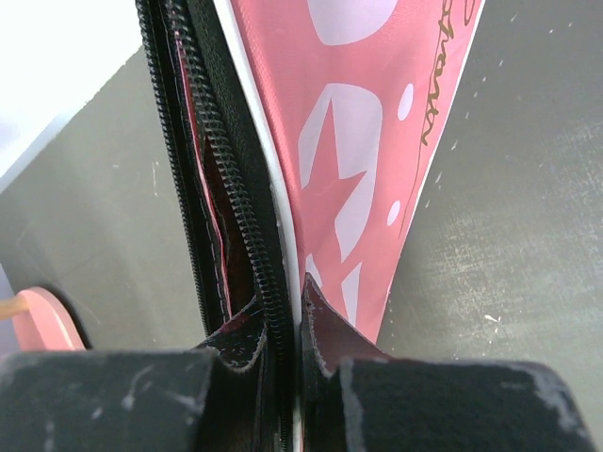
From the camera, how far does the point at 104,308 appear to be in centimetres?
56.1

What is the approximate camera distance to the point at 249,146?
0.10 meters

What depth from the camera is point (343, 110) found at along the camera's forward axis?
0.471 ft

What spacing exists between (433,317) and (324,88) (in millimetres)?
254

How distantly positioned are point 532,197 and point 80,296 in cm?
62.7

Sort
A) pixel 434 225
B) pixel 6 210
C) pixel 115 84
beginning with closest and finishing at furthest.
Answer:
1. pixel 434 225
2. pixel 115 84
3. pixel 6 210

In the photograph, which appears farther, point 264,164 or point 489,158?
point 489,158

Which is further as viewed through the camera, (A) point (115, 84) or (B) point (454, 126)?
(A) point (115, 84)

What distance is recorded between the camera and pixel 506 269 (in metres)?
0.28

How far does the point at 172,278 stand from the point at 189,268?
0.120 feet

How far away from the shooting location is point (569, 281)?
26.7 centimetres

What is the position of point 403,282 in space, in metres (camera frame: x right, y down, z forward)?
(0.091, 0.047, 0.327)

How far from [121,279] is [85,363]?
1.793 feet

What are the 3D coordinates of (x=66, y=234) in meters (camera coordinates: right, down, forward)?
(-0.365, 0.008, 0.569)

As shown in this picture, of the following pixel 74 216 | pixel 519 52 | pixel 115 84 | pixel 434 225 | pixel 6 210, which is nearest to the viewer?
pixel 519 52

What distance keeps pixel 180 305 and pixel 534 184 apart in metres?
0.41

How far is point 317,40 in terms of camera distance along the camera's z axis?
0.12 m

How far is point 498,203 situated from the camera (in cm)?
27.8

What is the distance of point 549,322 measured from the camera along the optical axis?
0.28m

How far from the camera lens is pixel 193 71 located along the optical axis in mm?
90

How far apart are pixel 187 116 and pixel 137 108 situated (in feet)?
1.28

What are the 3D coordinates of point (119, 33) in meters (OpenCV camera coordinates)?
(-0.211, -0.226, 0.422)
